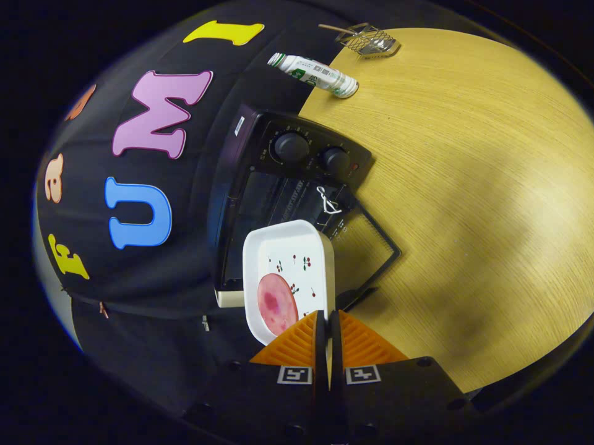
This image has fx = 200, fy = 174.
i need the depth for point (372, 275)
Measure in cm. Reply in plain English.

Its depth is about 27.6cm.

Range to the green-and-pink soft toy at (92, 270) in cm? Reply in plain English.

I can't answer that: there isn't a green-and-pink soft toy in the photo.

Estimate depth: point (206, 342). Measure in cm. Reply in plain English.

69.6cm, roughly.

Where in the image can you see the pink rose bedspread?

I'd need a view that shows the pink rose bedspread, and this one doesn't.

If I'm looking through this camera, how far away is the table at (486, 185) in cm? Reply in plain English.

Around 14.5cm.

